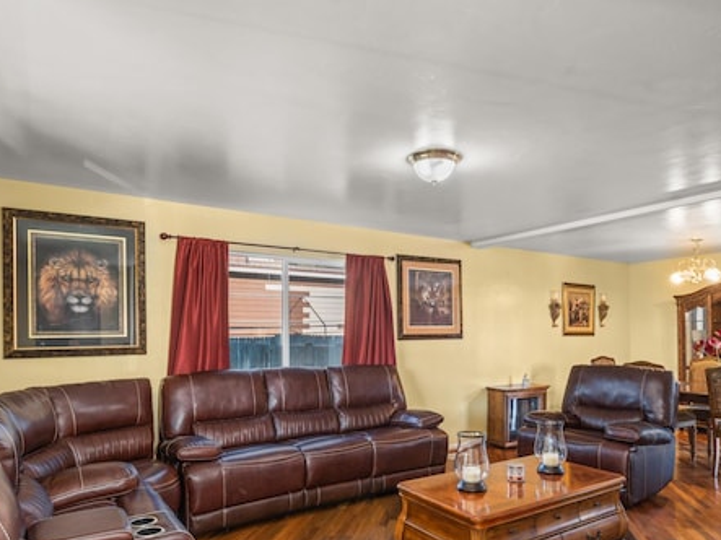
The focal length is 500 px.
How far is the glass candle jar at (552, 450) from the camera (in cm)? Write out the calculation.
Edge pixels: (550, 418), (550, 475)
True size ≈ 34.7 cm
Apparent size = 475 - 418 = 57 px
Depth = focal length × true size / apparent size = 500 × 34.7 / 57 = 304.4 cm
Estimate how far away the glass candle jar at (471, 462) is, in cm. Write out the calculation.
Edge pixels: (471, 431), (471, 493)
True size ≈ 33.8 cm
Apparent size = 493 - 431 = 62 px
Depth = focal length × true size / apparent size = 500 × 33.8 / 62 = 272.6 cm
